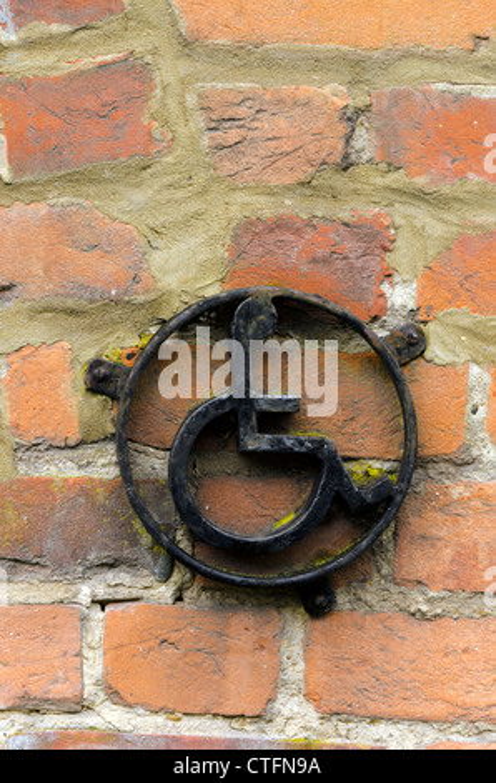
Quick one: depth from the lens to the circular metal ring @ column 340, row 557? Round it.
Close to 67 cm.

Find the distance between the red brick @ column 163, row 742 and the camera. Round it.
It's 69 cm away.

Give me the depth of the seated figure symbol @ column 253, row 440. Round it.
The seated figure symbol @ column 253, row 440 sits about 65 cm away.

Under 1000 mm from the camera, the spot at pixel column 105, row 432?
yes

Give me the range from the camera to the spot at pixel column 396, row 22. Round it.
Close to 68 cm.

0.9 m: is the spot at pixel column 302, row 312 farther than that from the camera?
no

